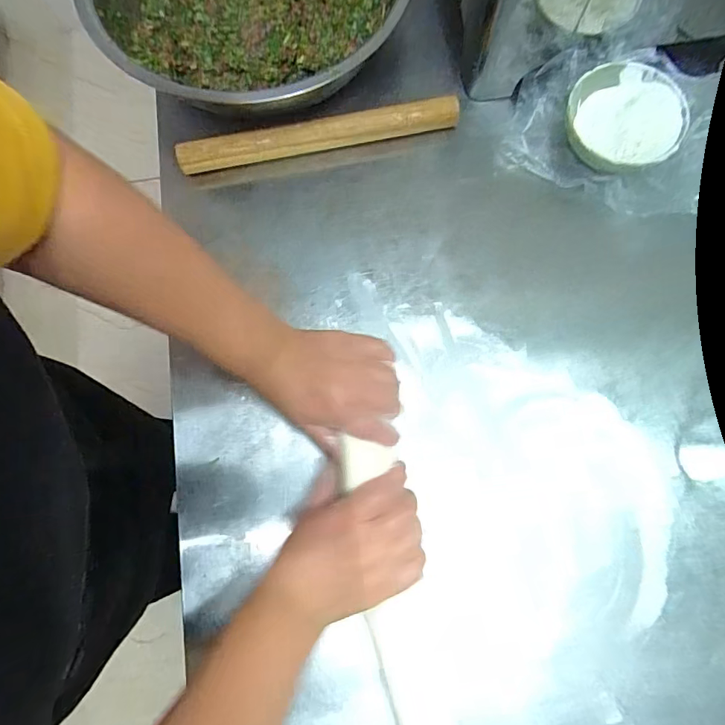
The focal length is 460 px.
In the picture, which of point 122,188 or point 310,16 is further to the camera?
point 310,16

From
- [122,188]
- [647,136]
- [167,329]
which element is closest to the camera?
[122,188]

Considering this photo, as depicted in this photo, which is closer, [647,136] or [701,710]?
[701,710]

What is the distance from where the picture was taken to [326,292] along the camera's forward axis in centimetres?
46.9

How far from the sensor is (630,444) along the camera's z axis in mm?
432

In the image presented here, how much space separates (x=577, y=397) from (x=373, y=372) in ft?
0.680

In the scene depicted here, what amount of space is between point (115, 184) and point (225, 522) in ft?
0.960

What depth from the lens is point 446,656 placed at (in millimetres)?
401

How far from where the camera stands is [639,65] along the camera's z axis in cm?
46.4

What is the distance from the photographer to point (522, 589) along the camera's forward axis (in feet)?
1.360

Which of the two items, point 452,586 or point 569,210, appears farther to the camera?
point 569,210

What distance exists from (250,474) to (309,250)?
0.233m

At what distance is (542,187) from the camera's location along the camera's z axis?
19.48 inches

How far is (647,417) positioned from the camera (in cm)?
43.4

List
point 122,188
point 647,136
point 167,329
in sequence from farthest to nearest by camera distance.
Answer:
point 647,136 → point 167,329 → point 122,188

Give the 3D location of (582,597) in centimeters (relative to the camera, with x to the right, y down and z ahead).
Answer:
(19.4, 20.7, 40.4)

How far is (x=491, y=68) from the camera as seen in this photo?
50.1cm

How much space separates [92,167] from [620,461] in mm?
482

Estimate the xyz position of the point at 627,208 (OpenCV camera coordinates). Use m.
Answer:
(0.272, -0.158, 0.472)

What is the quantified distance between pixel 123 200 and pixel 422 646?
1.384ft

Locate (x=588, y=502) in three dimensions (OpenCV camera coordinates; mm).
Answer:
(211, 130, 427)

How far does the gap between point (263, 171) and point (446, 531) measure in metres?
0.428

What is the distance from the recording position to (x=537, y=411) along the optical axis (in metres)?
0.444
